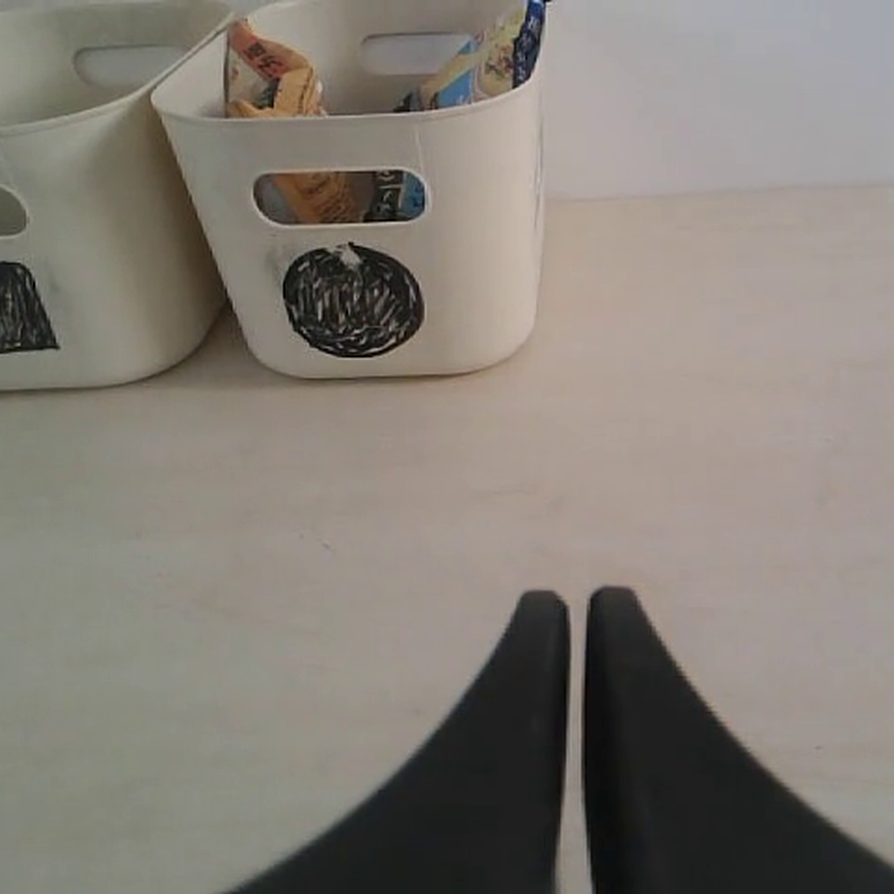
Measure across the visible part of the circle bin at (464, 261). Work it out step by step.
Physical span ≈ 16.3 cm
Edge pixels: (190, 190), (540, 185)
Span in pixels = √((540 − 190)² + (190 − 185)²) = 350 px
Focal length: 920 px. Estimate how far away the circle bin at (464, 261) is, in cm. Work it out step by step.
Depth = focal length × physical span / span in pixels = 920 × 16.3 / 350 = 42.8 cm
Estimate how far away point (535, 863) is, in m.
0.062
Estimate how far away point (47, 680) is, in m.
0.336
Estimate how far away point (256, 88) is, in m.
0.488
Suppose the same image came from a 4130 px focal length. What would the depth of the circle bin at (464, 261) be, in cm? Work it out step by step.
Depth = focal length × physical span / span in pixels = 4130 × 16.3 / 350 = 192.3 cm
